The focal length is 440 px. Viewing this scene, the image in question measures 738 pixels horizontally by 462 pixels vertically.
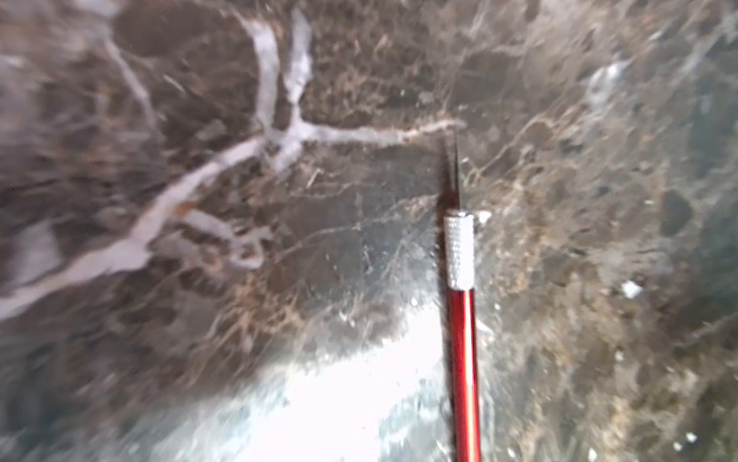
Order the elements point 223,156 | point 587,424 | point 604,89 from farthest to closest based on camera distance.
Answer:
1. point 587,424
2. point 604,89
3. point 223,156

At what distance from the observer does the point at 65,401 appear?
10.7 centimetres

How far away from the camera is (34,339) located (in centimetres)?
10.4

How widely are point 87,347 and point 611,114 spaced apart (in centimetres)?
15.8

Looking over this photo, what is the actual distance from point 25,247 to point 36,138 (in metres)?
0.022

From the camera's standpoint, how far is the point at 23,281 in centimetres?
10.1

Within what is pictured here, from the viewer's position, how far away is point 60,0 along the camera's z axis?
95mm

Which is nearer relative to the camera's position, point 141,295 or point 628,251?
point 141,295

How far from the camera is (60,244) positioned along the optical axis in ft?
0.335

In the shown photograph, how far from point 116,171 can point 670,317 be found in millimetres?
185

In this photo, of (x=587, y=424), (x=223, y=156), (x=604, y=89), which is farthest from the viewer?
(x=587, y=424)

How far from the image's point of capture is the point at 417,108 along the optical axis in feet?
0.387

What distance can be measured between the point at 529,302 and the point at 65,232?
0.411ft

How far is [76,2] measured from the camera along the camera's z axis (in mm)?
96

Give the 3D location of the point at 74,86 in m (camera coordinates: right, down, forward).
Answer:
(-0.061, -0.028, 0.098)

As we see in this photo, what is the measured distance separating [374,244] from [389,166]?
0.020 meters

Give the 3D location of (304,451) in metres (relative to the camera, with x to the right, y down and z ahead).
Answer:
(-0.018, 0.059, 0.125)

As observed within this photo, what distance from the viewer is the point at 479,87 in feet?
0.399

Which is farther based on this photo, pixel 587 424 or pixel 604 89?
pixel 587 424

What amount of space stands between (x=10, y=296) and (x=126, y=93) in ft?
0.157

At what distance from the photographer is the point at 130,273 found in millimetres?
107

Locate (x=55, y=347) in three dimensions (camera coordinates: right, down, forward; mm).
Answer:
(-70, 25, 105)

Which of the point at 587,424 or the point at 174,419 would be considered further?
the point at 587,424
